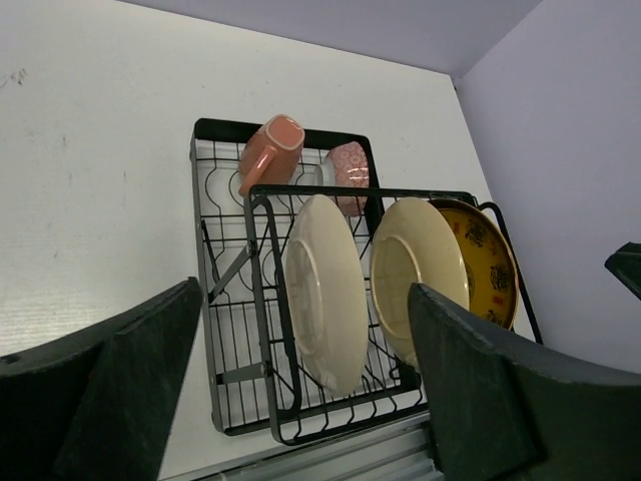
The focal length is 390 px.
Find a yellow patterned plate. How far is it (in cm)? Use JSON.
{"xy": [493, 280], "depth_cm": 32.4}
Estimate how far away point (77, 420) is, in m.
0.08
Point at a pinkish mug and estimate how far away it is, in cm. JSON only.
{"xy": [270, 155], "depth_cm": 50.9}
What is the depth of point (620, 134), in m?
0.69
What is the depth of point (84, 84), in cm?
55.4
